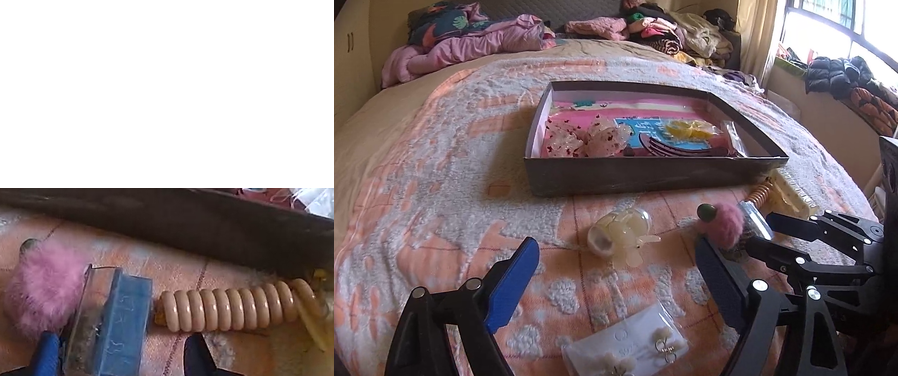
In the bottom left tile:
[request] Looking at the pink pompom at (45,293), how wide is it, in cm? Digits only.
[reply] 2.8
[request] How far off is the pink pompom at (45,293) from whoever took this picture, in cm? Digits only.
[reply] 12.8
